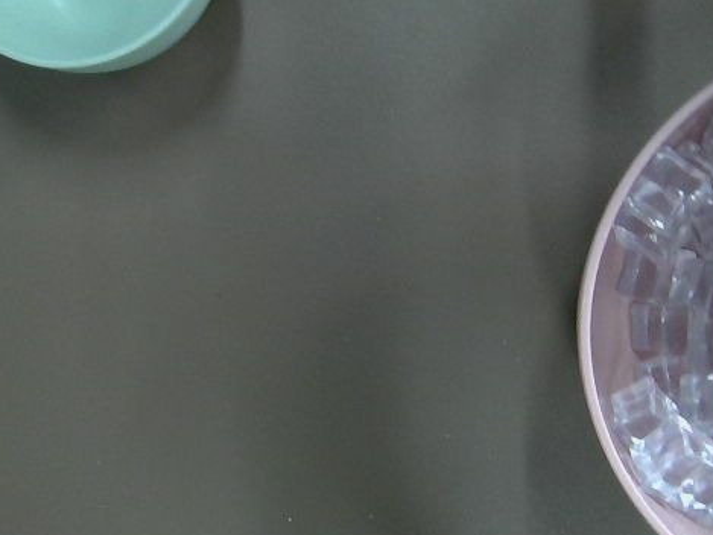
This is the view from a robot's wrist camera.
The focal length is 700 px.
1. Depth of point (3, 87) from the viewer?
[A] 71.0 cm [B] 36.0 cm
B
2. How far is point (507, 511) from where the picture was taken?
[A] 66.9 cm [B] 33.5 cm
B
3. how far away is point (402, 55) from point (321, 151)
[A] 2.8 cm [B] 6.0 cm [C] 13.0 cm [D] 28.2 cm
B
4. Is point (654, 400) or is point (321, 151) the farther one from the camera?
[A] point (654, 400) [B] point (321, 151)
B
5. Range to point (505, 300)?
[A] 33.6 cm [B] 63.4 cm [C] 119.4 cm [D] 17.8 cm
A
6. how far away is point (402, 55) from the camera in this shot
[A] 67.4 cm [B] 34.3 cm
B
7. Depth to point (505, 58), please.
[A] 70.4 cm [B] 33.9 cm
B
